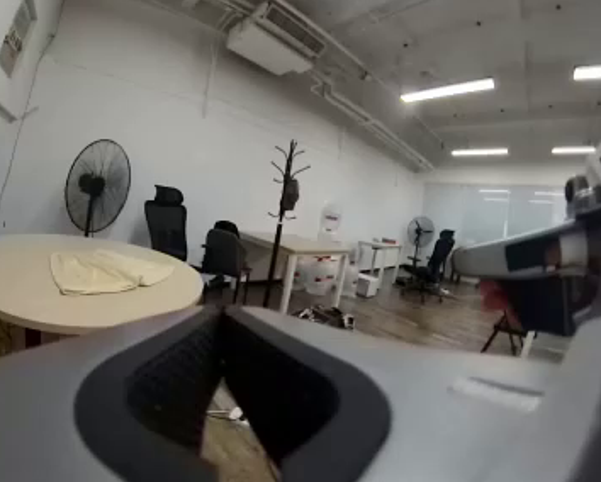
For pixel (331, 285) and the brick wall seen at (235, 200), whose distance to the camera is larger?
There isn't a brick wall in this view.

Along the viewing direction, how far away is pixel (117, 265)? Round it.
Around 0.9 m

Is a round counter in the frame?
Yes

